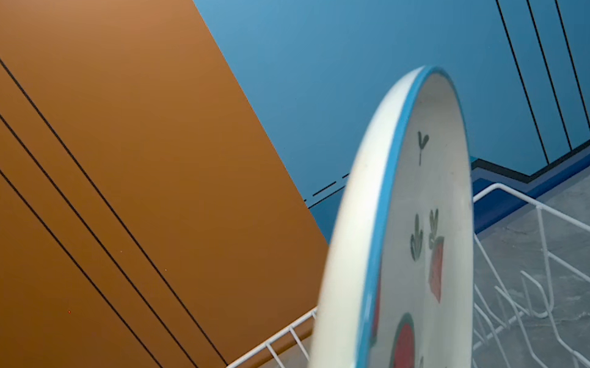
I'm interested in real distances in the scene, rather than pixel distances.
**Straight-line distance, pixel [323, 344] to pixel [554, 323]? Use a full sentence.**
Taking depth into account, pixel [323, 344] and pixel [554, 323] are 40.9 cm apart.

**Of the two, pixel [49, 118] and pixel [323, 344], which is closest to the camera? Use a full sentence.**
Weighing pixel [49, 118] against pixel [323, 344] for camera distance, the nearer is pixel [323, 344].

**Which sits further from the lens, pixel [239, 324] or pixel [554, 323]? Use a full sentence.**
Out of pixel [554, 323] and pixel [239, 324], the one further from the camera is pixel [239, 324].

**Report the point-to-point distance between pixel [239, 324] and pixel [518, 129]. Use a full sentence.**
Taking depth into account, pixel [239, 324] and pixel [518, 129] are 45.6 cm apart.

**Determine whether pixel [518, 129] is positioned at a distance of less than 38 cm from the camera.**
No.

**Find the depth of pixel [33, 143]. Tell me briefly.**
The camera is separated from pixel [33, 143] by 47.5 cm.

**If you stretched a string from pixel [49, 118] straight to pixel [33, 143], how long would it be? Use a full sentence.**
In the real scene, pixel [49, 118] and pixel [33, 143] are separated by 3.2 cm, point to point.

